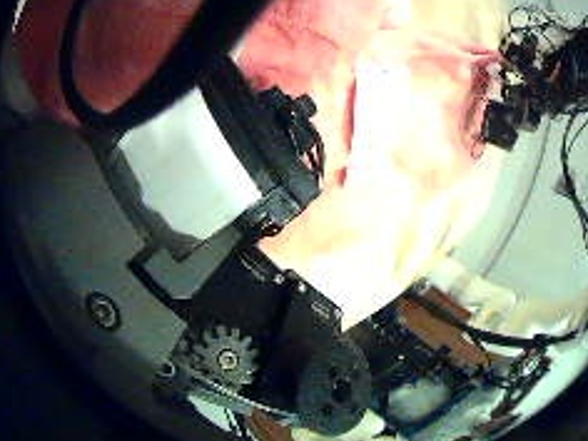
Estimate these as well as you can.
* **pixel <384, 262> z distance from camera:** 30.4 centimetres
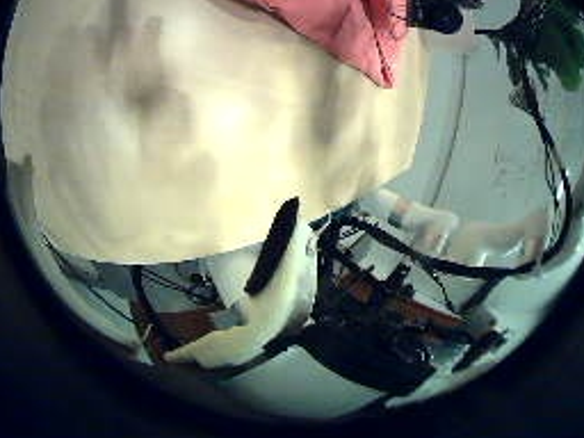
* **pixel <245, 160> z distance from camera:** 21.1 centimetres
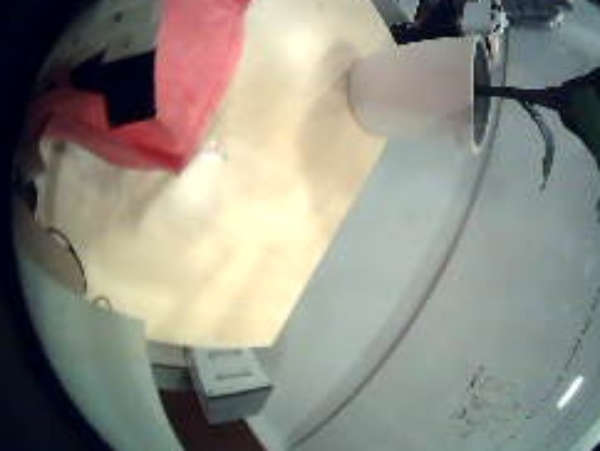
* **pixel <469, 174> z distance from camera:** 52.9 centimetres
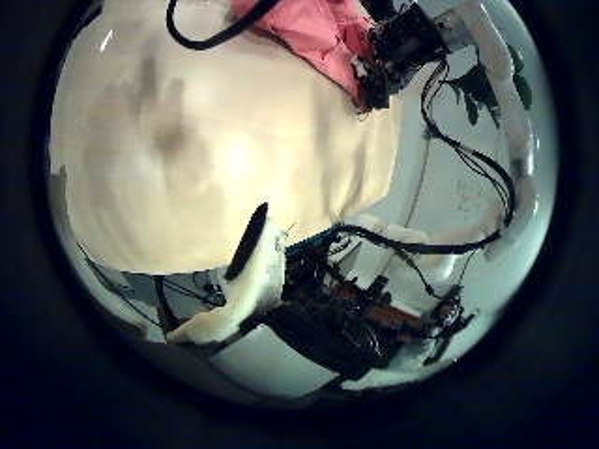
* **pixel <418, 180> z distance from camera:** 92.9 centimetres
